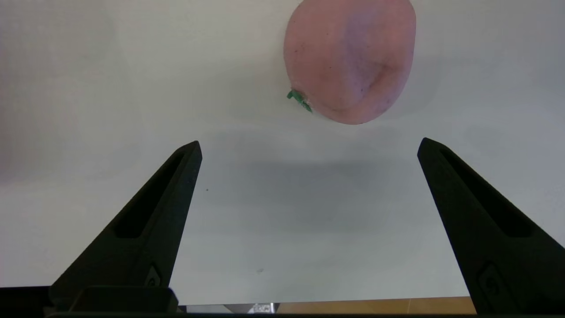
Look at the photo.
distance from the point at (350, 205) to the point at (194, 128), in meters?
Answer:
Approx. 0.129 m
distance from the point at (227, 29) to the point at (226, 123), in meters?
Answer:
Approx. 0.058 m
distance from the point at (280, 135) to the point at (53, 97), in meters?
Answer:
Approx. 0.152 m
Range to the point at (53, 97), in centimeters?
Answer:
Approx. 17.8 cm
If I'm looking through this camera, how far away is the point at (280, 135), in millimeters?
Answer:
Approx. 193 mm
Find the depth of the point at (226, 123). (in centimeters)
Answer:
Approx. 18.8 cm
